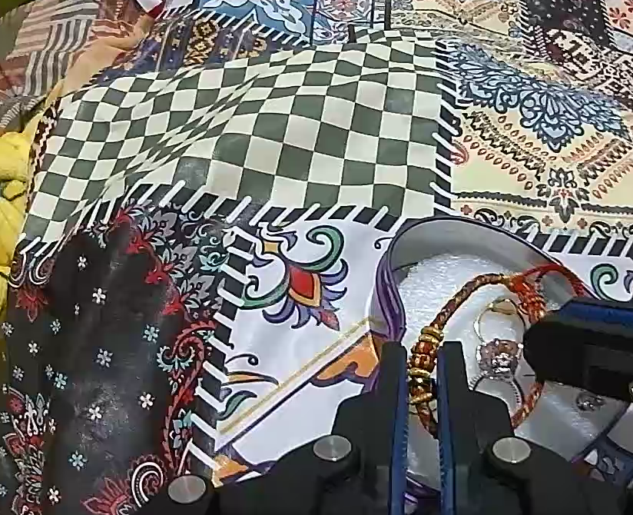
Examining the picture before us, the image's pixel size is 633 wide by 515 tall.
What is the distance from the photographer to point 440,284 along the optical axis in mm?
165

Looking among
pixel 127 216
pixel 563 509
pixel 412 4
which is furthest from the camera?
pixel 412 4

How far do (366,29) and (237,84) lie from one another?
22.4cm

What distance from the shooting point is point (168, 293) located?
0.186 meters

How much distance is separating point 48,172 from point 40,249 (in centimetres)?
5.2

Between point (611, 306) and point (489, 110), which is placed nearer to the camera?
point (611, 306)

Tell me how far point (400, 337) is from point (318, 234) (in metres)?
0.059

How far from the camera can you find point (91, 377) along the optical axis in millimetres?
168

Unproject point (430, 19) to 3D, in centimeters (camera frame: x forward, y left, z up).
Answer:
(46.1, -11.5, 26.2)

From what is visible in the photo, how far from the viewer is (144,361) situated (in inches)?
6.91

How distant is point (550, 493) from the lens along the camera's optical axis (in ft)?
0.202

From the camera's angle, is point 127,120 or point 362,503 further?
point 127,120

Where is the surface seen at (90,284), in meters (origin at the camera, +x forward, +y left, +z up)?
(0.189, 0.100, -0.012)

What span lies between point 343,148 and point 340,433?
0.502 feet

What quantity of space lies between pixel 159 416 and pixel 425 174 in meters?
0.156

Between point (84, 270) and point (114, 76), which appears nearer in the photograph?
point (84, 270)

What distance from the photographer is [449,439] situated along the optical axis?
0.277 ft

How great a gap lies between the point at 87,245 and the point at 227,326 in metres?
0.086

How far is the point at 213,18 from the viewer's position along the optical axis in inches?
15.69

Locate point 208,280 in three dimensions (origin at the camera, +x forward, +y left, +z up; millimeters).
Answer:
(185, 43, -9)

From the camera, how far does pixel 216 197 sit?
0.199m

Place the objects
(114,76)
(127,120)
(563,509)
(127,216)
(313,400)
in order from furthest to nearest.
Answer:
(114,76)
(127,120)
(127,216)
(313,400)
(563,509)

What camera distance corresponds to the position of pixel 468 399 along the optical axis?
0.096 m
